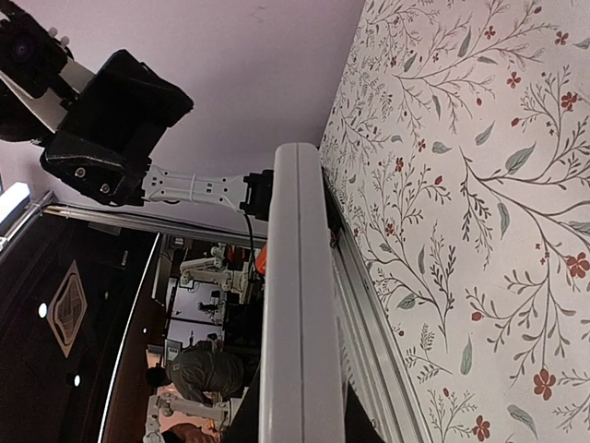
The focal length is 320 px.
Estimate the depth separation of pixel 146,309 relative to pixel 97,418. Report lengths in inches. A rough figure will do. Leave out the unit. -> 47
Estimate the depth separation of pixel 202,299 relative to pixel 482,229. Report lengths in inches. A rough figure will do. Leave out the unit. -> 151
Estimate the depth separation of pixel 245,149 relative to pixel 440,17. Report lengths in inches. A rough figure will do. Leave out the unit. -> 18
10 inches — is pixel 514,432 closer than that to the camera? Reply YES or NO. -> YES.
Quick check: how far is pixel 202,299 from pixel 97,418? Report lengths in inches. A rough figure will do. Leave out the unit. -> 98
